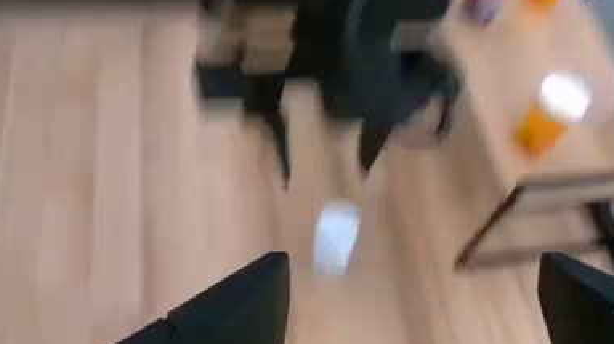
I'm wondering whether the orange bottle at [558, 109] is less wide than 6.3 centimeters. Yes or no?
yes
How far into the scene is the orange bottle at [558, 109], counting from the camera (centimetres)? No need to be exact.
approximately 43 centimeters
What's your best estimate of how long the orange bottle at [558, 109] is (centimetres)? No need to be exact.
approximately 8 centimeters
